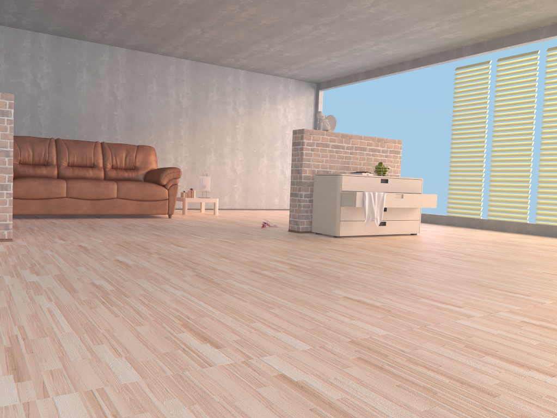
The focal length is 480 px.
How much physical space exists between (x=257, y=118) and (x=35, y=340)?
759cm

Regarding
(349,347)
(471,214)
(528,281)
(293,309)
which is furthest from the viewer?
(471,214)

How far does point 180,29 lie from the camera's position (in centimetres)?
637

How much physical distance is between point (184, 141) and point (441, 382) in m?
7.23

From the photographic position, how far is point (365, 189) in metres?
4.74

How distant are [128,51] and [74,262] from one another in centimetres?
553

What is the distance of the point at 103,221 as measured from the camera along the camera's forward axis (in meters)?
5.36

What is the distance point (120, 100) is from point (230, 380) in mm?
6950

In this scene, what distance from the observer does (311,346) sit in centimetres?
148

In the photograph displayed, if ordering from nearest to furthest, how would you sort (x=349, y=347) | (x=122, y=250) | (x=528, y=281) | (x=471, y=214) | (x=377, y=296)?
(x=349, y=347) → (x=377, y=296) → (x=528, y=281) → (x=122, y=250) → (x=471, y=214)

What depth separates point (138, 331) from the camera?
156 cm

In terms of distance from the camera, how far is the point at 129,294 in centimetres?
205

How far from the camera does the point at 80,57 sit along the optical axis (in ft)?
23.2

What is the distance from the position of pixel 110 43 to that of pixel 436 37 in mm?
4637

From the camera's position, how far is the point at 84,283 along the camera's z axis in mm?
2228

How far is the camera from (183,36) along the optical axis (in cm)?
668

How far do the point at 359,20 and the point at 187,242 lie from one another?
3.60 meters

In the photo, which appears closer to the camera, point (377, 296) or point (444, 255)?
point (377, 296)

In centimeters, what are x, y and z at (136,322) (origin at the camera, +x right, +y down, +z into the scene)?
(-48, 39, 165)

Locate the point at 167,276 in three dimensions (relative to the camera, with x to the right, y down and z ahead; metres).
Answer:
(-0.56, 0.34, 2.45)

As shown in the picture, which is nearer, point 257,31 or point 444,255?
point 444,255

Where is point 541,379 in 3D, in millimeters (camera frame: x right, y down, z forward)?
(701, 453, 1287)

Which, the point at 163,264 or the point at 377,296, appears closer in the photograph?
the point at 377,296
